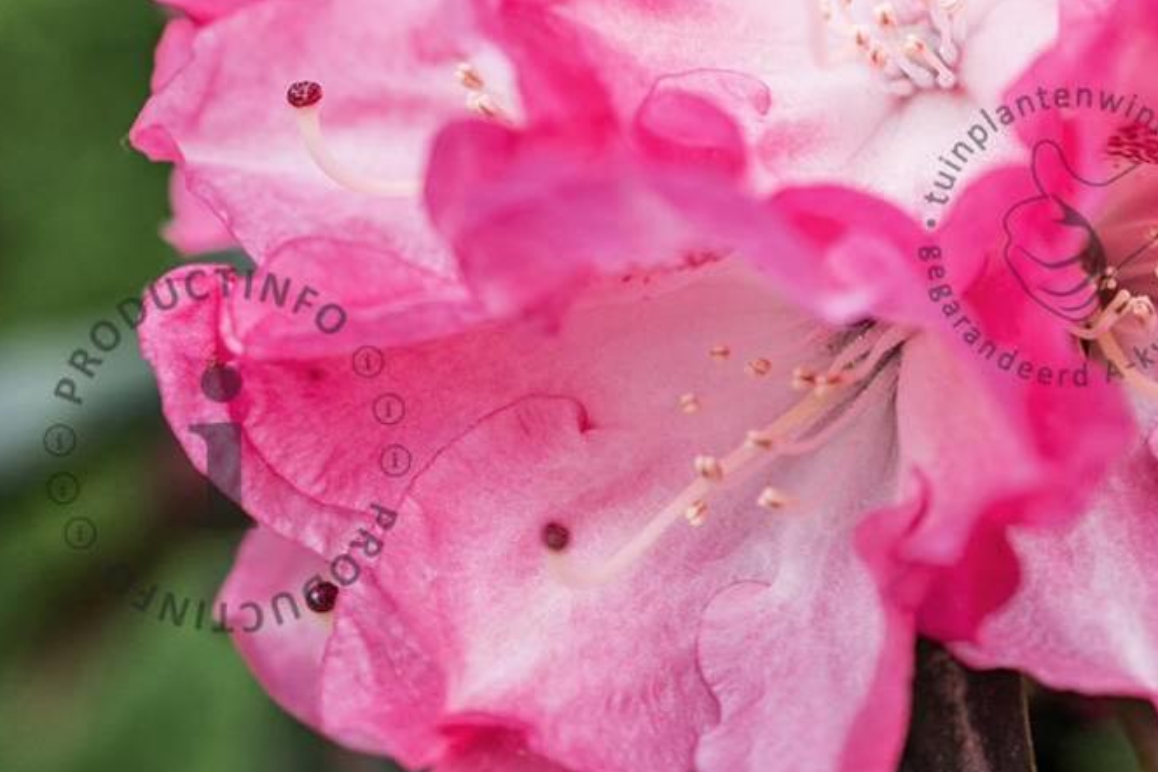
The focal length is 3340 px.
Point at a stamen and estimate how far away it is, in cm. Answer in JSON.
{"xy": [704, 484], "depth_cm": 20.7}
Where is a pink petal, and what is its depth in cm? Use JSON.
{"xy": [1153, 589], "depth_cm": 19.7}
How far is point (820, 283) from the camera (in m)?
0.177
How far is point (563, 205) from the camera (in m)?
0.176
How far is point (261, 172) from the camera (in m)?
0.214
